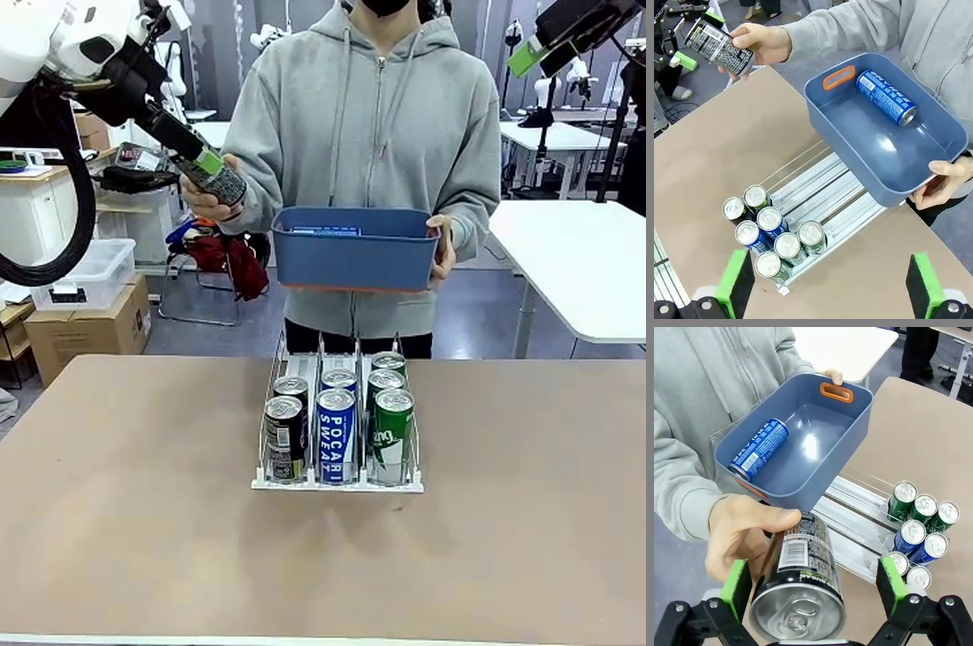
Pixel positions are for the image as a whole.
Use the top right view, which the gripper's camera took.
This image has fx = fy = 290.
depth of the dispenser at (826, 190)	75 cm
depth of pixel (755, 108)	91 cm
depth of pixel (706, 66)	231 cm
depth of pixel (868, 132)	58 cm
depth of pixel (819, 219)	71 cm
depth of pixel (657, 223)	75 cm
estimated depth of pixel (798, 125)	86 cm
distance camera to pixel (733, 50)	43 cm
